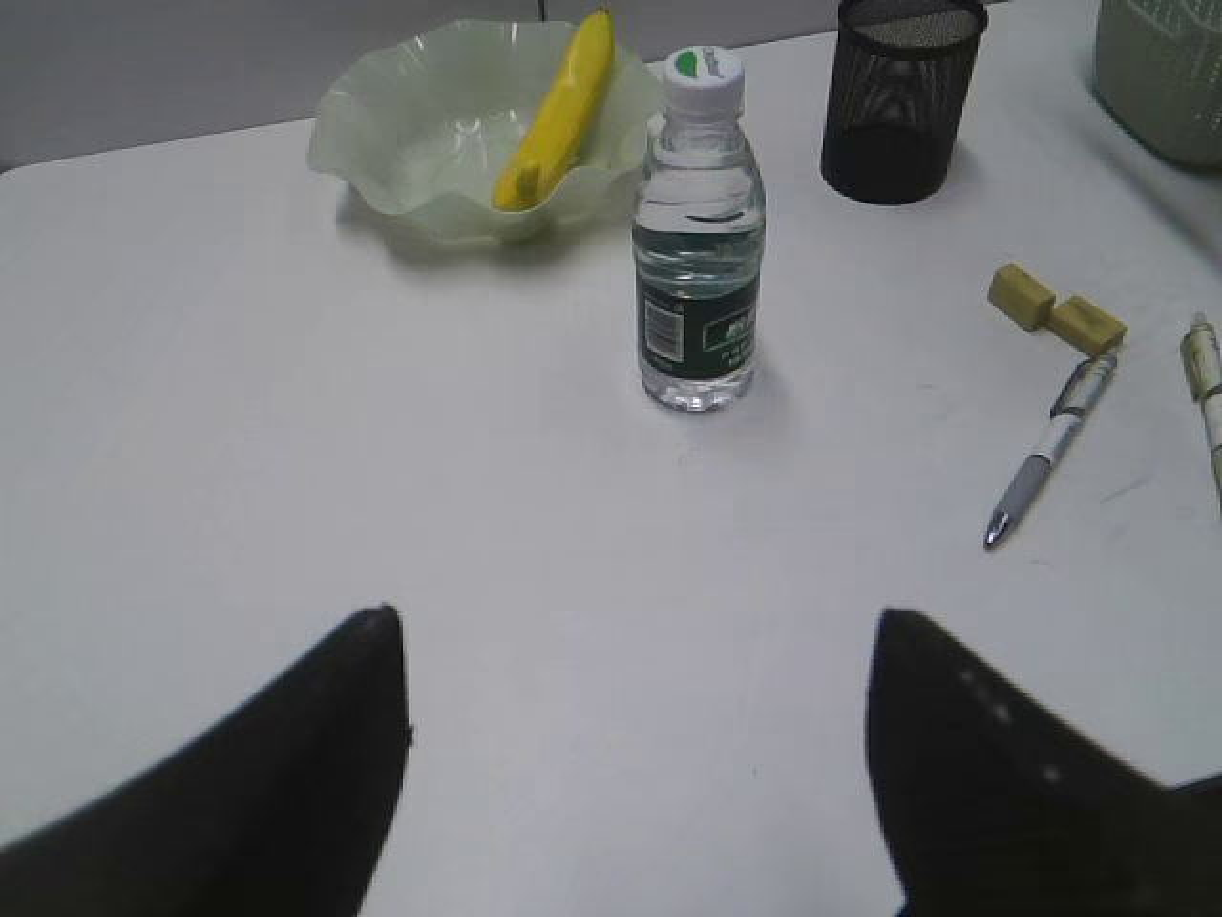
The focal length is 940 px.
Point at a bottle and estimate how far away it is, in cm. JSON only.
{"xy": [701, 237], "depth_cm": 39.0}
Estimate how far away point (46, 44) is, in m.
0.60
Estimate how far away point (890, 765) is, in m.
0.11
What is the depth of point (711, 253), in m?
0.40
